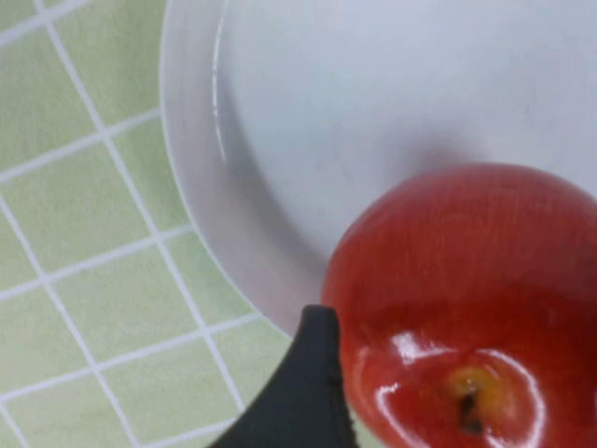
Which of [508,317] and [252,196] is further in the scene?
[252,196]

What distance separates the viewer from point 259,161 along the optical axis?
19.5 cm

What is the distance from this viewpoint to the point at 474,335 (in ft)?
0.365

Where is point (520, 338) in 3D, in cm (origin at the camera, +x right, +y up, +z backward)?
(4.3, -2.0, -10.8)

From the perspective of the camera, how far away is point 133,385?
0.234 m

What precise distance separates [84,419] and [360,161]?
0.531 ft

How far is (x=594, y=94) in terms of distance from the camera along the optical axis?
174 mm

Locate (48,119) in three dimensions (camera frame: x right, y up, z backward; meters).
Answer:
(-0.088, 0.040, -0.204)

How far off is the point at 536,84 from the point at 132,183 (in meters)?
0.140

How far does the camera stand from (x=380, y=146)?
0.189 metres

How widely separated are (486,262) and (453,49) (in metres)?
0.089

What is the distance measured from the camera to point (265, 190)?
0.648ft

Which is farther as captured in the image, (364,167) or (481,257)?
(364,167)

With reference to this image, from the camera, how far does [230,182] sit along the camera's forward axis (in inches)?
7.62

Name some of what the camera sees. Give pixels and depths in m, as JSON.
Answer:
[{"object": "plate", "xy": [373, 93], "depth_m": 0.184}, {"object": "apple", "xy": [466, 281], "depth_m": 0.113}]

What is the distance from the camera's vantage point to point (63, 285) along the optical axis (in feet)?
0.736

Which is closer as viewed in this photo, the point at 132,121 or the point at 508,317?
the point at 508,317

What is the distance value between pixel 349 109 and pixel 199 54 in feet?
0.169
